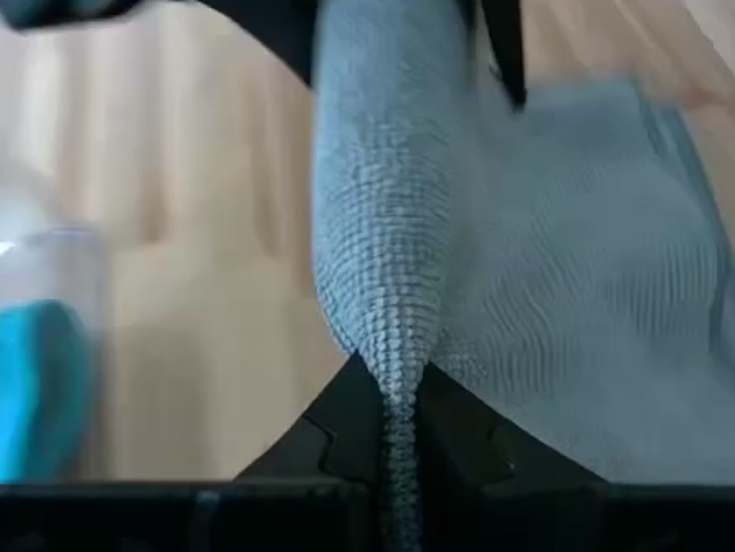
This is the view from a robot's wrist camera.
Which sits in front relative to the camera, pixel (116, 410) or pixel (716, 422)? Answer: Pixel (716, 422).
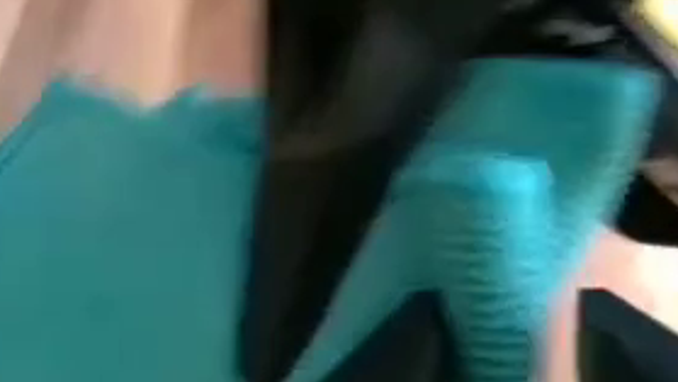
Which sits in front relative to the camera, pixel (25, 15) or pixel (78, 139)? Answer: Pixel (78, 139).
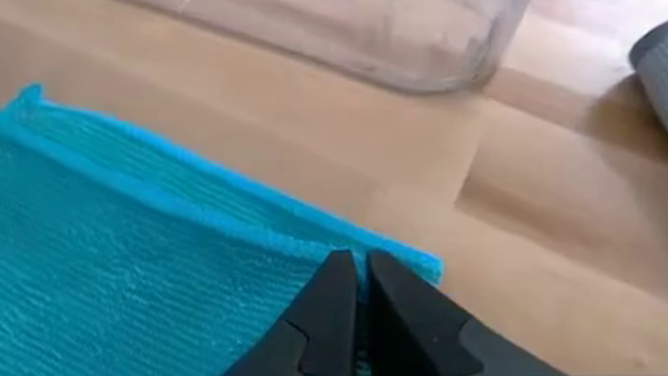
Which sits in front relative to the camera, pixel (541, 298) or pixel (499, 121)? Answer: Pixel (541, 298).
